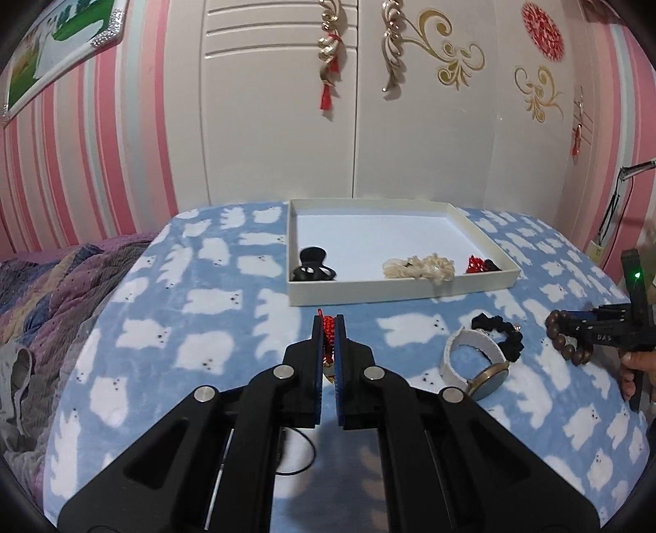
Camera-to-surface at (248,369) range? [cm] No need to be exact. Format: JSON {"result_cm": 20}
Can you tell if the surface at (281,236) is more than 80cm away from the camera? Format: JSON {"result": false}
I'd like the distance from the camera to the surface at (359,350). [cm] No need to be exact. Format: JSON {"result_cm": 9}
How far from the camera would you say the surface at (346,62) is? [cm] No need to be exact. Format: JSON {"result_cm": 39}
What's the distance from my viewpoint to the surface at (412,427)? [cm] No need to be exact. Format: JSON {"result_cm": 5}
Tell me the distance from the camera to the surface at (160,392). [cm] No need to be exact. Format: JSON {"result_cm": 16}
please estimate depth for the surface at (491,256)
[cm] No need to be exact. Format: JSON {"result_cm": 35}
